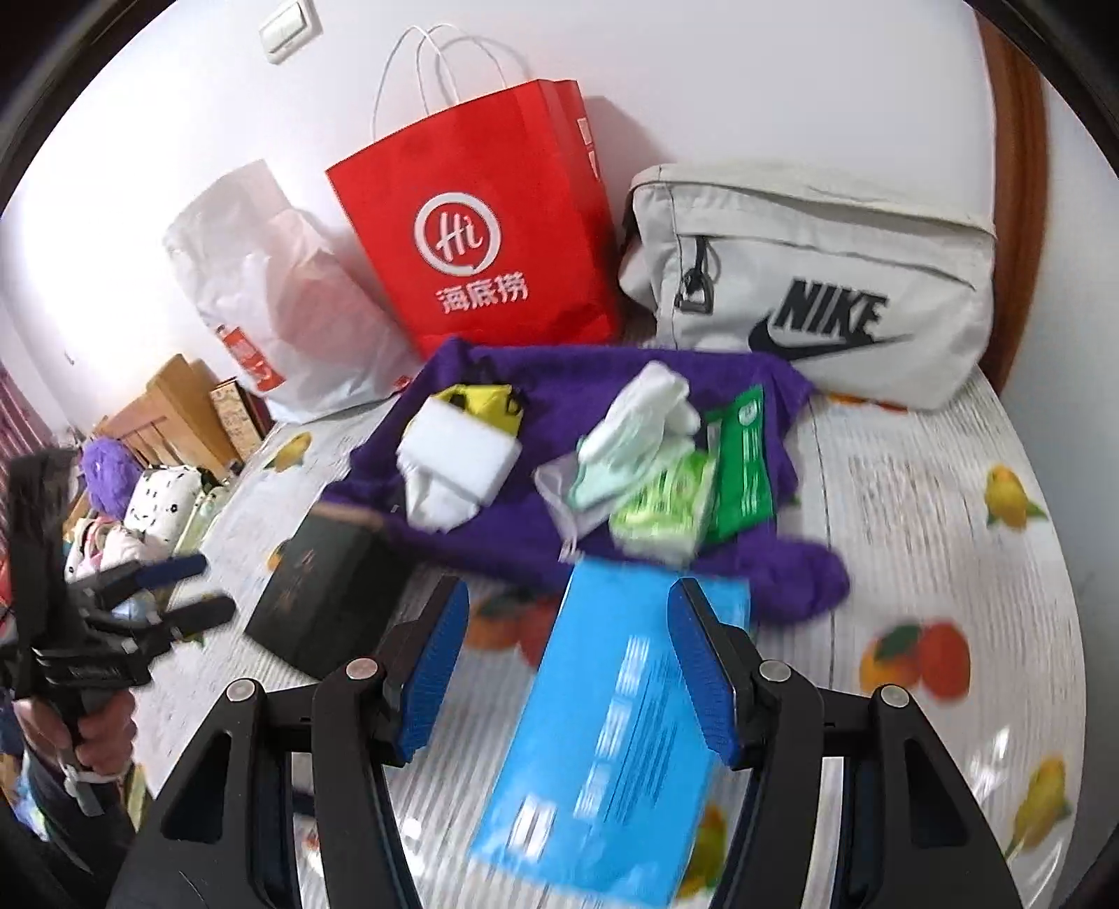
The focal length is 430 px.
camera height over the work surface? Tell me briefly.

The camera is at 24.1 centimeters.

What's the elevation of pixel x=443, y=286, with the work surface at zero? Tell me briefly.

It's 10.7 centimeters up.

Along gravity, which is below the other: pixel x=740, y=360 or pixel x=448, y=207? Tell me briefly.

It's pixel x=740, y=360.

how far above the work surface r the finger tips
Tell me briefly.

The tips are 12.3 centimeters up.

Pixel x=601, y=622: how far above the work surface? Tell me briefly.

It's 5.8 centimeters up.

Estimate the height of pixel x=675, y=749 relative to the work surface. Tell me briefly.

Its height is 5.9 centimeters.

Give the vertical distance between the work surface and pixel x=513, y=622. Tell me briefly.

It's 0.0 centimeters up.

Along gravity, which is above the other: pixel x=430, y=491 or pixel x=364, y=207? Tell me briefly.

Pixel x=364, y=207 is higher.

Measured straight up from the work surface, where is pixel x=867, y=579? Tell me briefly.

Its height is 0.0 centimeters.

